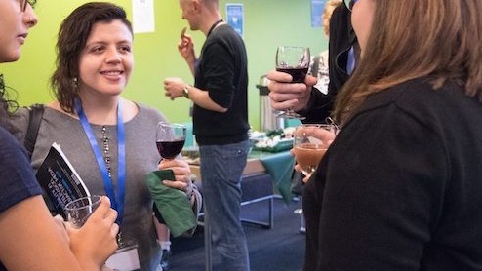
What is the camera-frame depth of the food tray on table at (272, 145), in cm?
547.3
